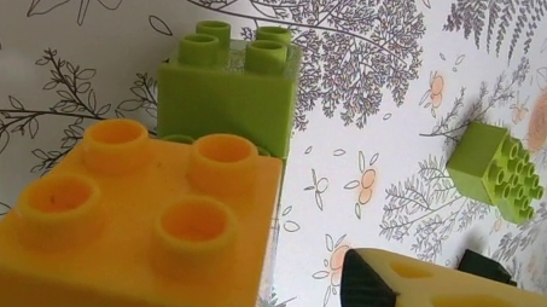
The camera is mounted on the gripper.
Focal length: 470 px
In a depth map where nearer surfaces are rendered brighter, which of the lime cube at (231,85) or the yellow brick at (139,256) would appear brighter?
the yellow brick
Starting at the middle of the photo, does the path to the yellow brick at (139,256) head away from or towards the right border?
away from
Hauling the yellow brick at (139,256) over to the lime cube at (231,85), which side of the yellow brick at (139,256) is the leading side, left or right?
right
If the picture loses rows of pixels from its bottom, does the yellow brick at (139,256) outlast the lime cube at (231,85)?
no
